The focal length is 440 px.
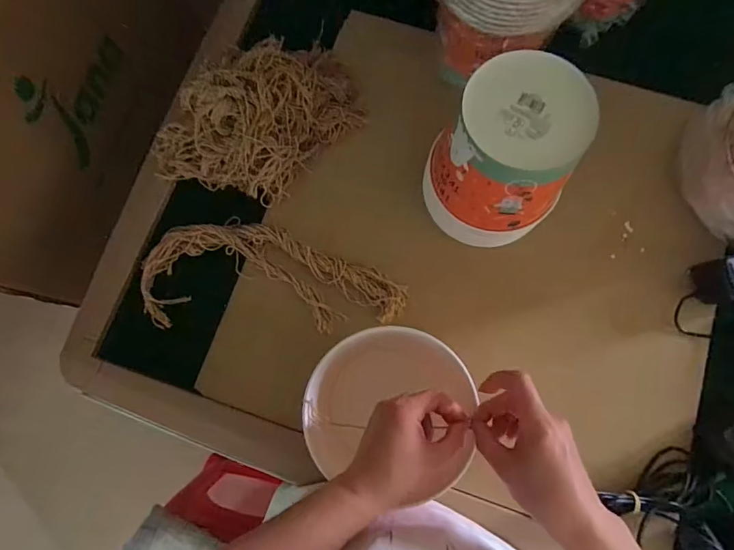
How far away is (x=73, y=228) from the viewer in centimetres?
74.8

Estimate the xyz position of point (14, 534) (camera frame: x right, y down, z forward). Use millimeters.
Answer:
(-960, 708, 1207)

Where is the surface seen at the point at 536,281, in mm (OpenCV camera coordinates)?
(241, 9, 628)

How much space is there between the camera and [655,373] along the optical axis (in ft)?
1.79

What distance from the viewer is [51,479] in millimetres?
1160

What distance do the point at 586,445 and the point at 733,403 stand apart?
0.17 m

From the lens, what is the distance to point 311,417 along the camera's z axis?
1.370 feet

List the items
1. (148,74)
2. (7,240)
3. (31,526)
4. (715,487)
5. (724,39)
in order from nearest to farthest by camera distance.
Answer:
(715,487), (724,39), (7,240), (148,74), (31,526)

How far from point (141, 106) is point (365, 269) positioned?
1.821ft

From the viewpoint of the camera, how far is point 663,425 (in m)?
0.53

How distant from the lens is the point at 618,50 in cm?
65.7

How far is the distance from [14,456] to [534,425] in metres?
1.30

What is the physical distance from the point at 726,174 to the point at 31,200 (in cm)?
95.7

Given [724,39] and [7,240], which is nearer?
[724,39]

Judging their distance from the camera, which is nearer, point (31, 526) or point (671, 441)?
point (671, 441)

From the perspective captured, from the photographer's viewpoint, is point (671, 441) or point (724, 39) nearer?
point (671, 441)

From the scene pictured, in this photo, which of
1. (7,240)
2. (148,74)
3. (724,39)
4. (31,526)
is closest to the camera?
(724,39)

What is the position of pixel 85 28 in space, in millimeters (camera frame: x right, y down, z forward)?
(-418, -367, 657)

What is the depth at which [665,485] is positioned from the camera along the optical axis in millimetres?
509

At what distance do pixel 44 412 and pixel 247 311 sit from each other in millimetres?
907

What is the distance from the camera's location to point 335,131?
2.023 ft

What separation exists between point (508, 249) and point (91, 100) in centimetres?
68.4

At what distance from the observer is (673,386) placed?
0.54 metres
